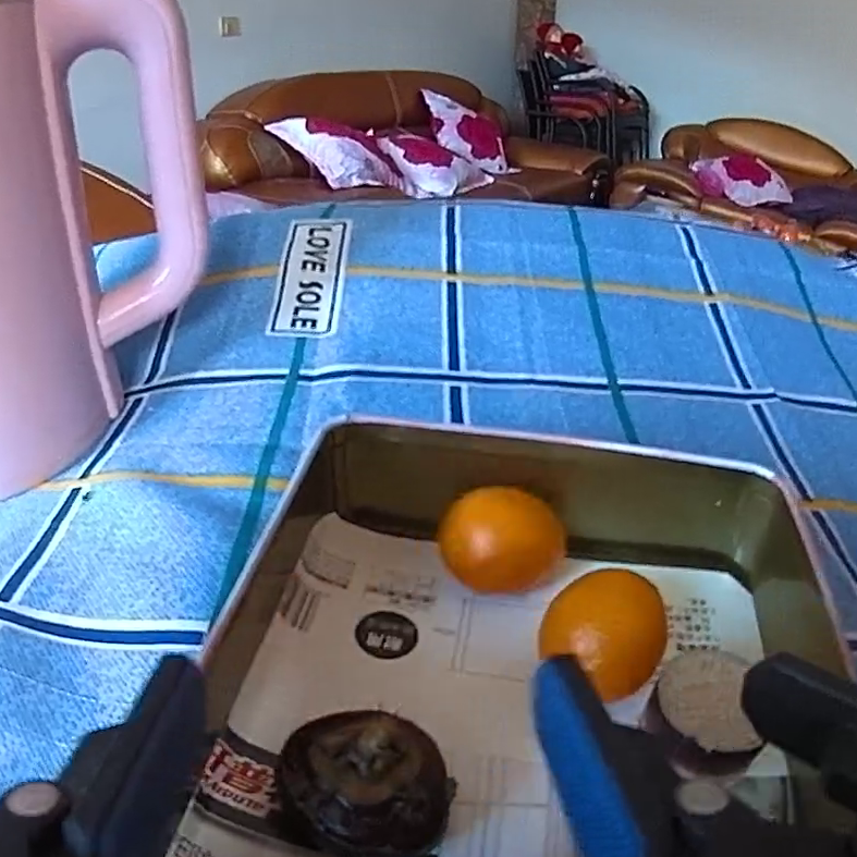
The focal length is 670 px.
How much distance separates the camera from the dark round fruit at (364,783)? 5 inches
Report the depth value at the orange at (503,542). 7 inches
